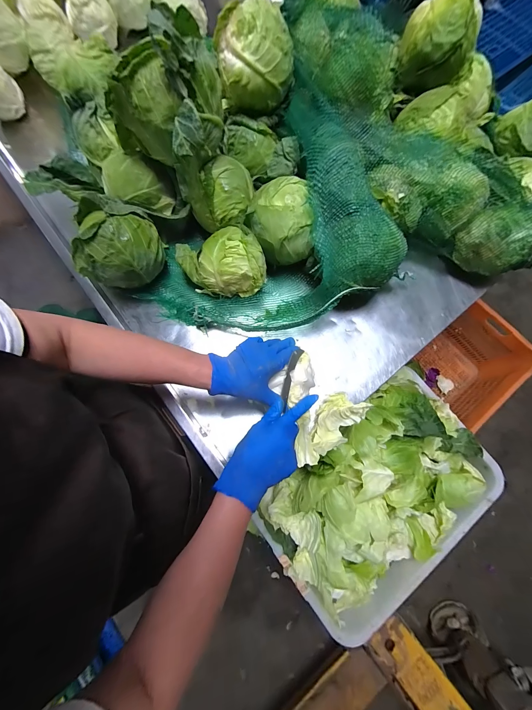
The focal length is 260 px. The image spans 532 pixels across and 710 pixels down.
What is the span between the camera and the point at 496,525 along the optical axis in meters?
1.368

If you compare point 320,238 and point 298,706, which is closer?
point 320,238

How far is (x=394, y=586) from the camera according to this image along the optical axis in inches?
27.11

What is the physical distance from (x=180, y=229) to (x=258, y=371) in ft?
1.390

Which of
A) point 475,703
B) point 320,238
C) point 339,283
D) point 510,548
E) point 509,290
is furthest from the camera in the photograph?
point 509,290

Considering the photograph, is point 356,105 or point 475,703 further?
point 475,703

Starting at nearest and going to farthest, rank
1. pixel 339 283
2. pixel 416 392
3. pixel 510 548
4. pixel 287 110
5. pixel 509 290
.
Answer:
pixel 339 283 → pixel 287 110 → pixel 416 392 → pixel 510 548 → pixel 509 290

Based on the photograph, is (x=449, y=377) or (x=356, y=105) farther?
(x=449, y=377)

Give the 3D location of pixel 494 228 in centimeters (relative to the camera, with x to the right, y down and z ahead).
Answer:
(45.4, -25.1, 51.7)

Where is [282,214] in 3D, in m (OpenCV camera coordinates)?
(0.030, -0.260, 0.479)

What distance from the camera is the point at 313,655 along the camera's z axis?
1176mm

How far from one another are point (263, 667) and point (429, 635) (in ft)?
2.564

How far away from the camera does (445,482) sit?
71.4 centimetres

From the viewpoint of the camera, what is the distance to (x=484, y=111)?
0.635 meters

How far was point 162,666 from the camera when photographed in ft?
0.798

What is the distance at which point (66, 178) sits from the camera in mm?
582

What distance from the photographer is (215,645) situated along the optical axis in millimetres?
1281

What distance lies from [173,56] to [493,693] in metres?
1.976

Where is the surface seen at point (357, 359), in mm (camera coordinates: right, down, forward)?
(204, 10, 578)

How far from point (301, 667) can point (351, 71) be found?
2.023 metres

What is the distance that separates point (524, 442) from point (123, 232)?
2.036 meters

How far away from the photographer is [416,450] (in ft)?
2.172

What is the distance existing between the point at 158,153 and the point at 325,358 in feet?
1.698
